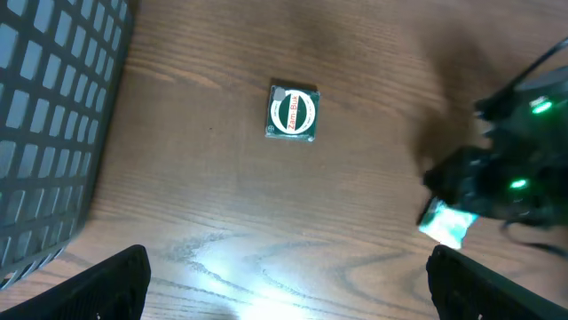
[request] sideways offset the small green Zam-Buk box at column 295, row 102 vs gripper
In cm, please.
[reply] 1.1 cm to the right.
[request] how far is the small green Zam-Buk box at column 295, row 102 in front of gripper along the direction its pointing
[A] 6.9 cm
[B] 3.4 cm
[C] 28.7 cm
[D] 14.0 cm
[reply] C
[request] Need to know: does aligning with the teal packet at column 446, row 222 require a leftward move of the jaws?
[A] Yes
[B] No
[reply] B
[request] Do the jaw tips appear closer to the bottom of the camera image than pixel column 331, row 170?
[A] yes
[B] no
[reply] A
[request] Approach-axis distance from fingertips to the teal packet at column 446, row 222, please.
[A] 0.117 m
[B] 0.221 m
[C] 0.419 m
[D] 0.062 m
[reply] B
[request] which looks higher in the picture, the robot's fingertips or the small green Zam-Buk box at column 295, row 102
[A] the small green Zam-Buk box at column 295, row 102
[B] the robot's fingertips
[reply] A
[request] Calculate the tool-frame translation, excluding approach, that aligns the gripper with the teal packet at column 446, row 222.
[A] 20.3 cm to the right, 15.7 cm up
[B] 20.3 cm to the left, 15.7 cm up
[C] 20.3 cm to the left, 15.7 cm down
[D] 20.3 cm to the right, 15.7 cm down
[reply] D
